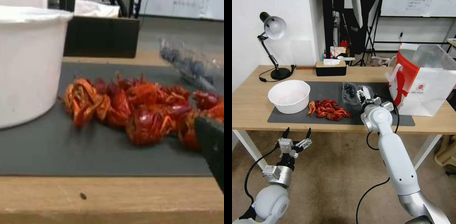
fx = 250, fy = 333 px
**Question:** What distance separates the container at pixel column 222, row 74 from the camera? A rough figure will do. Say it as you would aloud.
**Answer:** forty-two centimetres

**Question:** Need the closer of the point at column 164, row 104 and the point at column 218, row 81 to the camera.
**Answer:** the point at column 164, row 104

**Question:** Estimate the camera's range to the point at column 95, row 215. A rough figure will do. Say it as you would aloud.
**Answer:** eighteen centimetres

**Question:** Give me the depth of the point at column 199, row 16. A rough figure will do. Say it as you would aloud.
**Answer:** two hundred seventy-four centimetres

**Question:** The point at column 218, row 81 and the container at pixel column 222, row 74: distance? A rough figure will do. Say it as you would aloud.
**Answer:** one centimetre

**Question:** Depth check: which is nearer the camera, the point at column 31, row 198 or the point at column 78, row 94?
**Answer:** the point at column 31, row 198

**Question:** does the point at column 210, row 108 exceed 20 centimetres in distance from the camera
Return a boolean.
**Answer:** true

